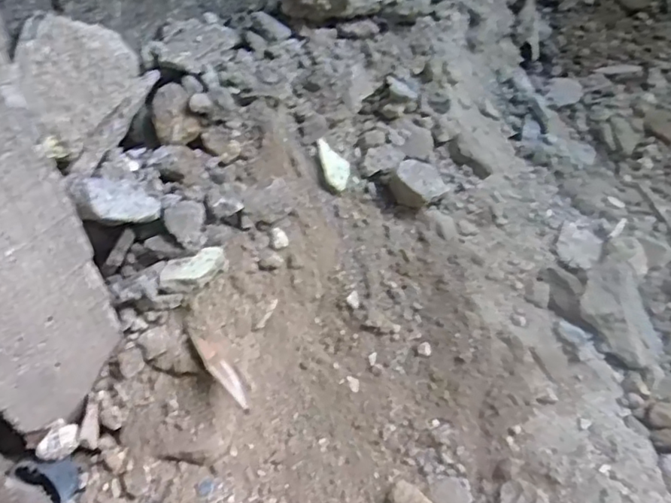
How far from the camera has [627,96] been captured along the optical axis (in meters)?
0.862

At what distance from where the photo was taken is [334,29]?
607 millimetres

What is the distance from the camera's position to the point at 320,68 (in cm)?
59.6

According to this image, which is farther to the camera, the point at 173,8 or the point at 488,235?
the point at 488,235

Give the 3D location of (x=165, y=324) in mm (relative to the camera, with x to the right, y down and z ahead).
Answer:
(-160, 68, 532)

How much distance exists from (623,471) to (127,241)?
50.5cm

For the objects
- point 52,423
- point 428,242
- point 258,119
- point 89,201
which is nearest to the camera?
point 89,201

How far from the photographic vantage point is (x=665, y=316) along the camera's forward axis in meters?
0.710

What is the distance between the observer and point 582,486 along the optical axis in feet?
1.857

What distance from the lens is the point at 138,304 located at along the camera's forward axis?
1.751 feet

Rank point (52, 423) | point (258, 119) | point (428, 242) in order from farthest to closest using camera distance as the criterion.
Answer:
point (428, 242)
point (258, 119)
point (52, 423)

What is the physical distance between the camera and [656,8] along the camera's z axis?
109.3cm

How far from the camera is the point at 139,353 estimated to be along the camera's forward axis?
0.522 metres

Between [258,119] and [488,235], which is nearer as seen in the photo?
[258,119]

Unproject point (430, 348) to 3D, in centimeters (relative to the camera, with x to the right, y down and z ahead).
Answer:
(9.5, 9.9, 62.6)

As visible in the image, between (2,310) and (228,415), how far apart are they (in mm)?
234

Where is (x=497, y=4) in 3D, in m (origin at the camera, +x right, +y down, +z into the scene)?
(0.218, -0.340, 0.822)

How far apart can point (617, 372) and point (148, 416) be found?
493 mm

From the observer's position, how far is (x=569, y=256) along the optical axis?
0.709 meters

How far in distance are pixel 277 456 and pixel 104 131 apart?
345 mm

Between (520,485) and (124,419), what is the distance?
1.203 feet

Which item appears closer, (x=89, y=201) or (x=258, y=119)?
(x=89, y=201)

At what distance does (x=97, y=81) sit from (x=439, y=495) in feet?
1.596
